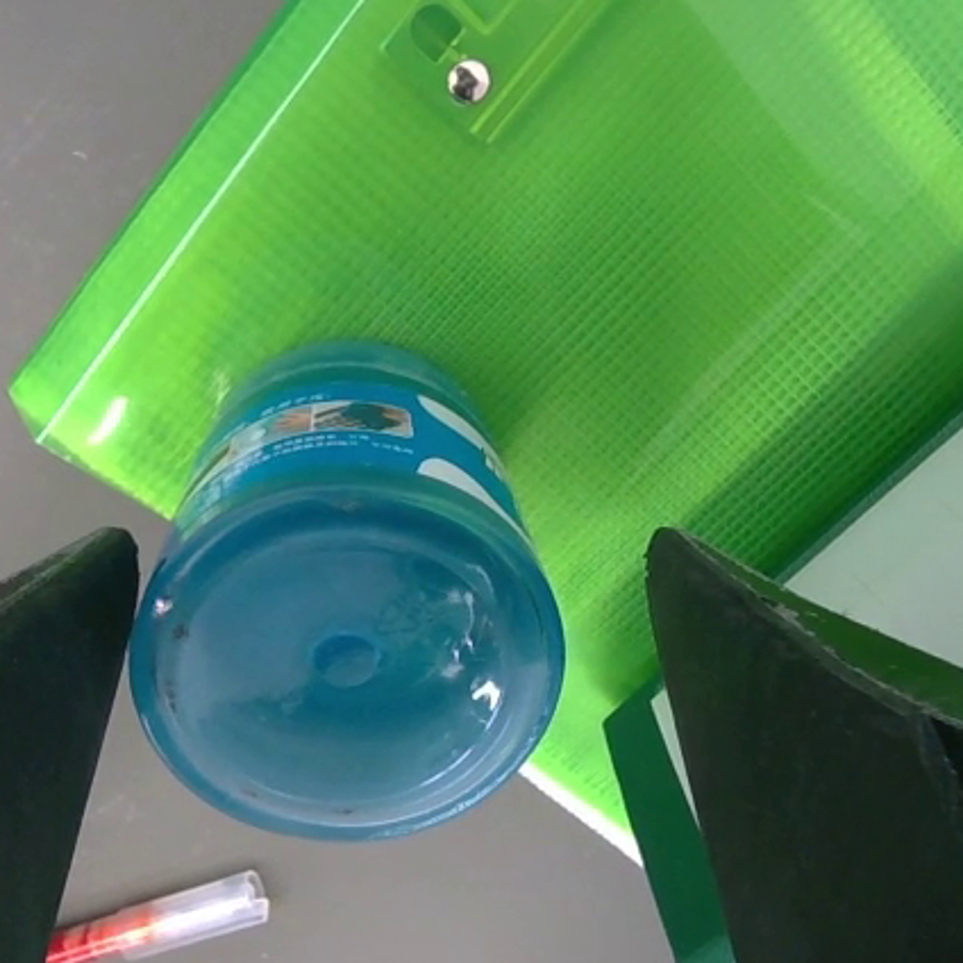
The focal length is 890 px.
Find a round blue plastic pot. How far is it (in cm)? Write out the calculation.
Position in the image: (348, 643)
Opposite edges: (174, 526), (560, 681)
Size in pixels = √((560 − 174)² + (681 − 526)²) = 416 px
Actual size ≈ 6.1 cm
Distance from the camera = focal length × actual size / size in pixels = 890 × 6.1 / 416 = 13.1 cm
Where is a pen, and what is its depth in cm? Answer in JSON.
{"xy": [225, 905], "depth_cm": 23.7}
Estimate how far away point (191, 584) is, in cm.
12.4
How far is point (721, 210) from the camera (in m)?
0.177
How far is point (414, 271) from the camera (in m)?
0.181
